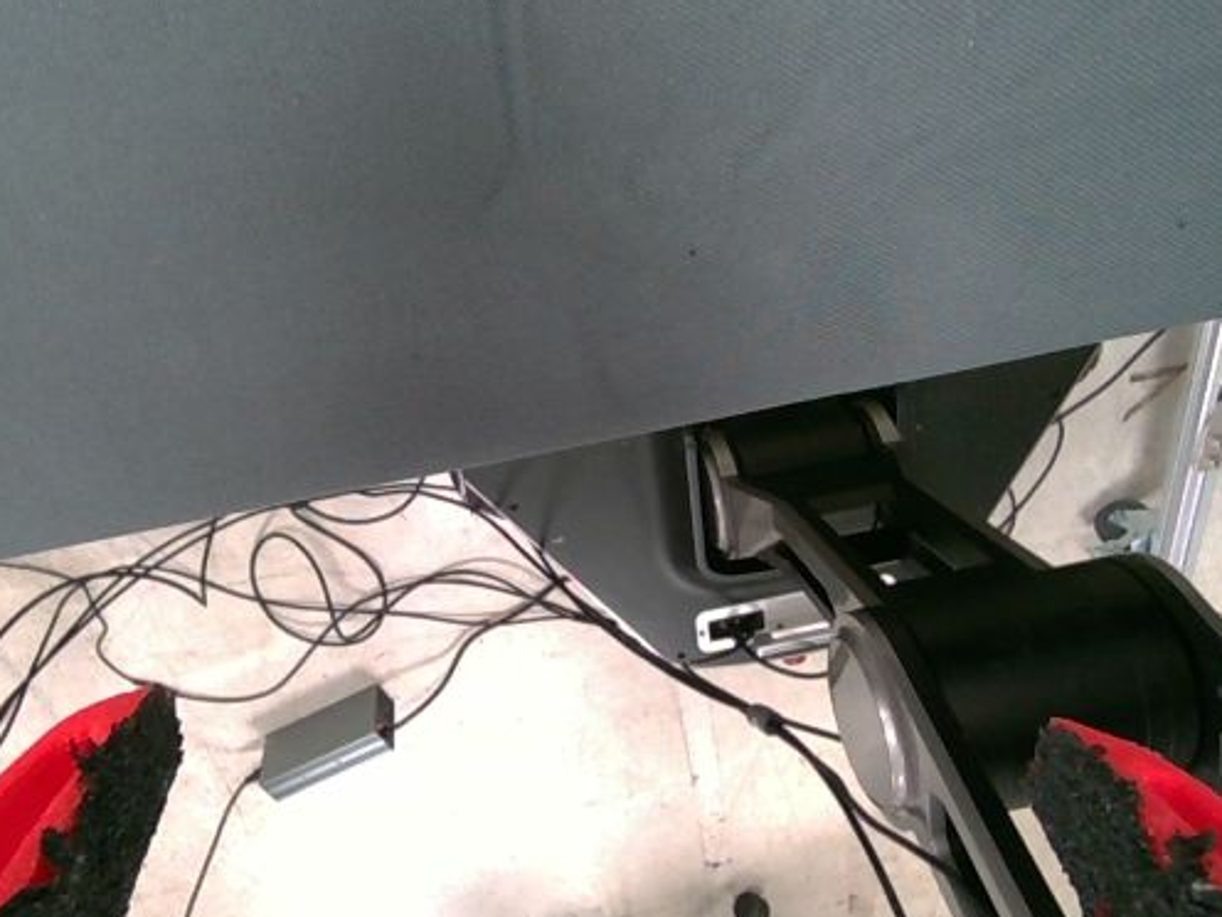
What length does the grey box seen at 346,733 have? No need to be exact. 22 cm
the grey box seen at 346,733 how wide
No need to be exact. 9 cm
